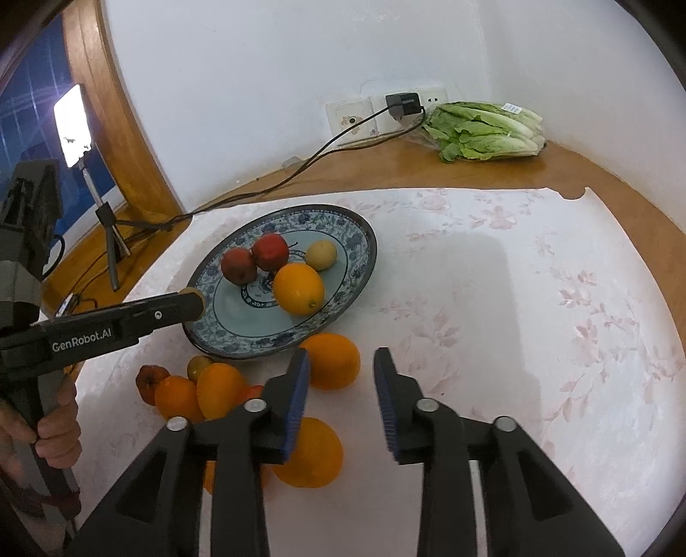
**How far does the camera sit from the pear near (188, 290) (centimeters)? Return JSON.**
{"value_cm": 16.4}

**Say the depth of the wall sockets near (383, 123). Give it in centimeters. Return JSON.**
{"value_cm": 44.7}

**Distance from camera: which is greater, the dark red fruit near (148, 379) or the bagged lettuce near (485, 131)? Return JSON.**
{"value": "bagged lettuce"}

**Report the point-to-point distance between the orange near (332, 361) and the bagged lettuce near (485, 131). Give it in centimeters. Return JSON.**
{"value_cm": 37.7}

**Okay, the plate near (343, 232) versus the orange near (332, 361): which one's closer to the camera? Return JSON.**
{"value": "orange"}

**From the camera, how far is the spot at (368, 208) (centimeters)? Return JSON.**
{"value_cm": 27.0}

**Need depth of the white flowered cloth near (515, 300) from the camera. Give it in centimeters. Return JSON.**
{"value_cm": 15.1}

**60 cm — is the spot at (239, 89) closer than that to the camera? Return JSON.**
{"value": true}

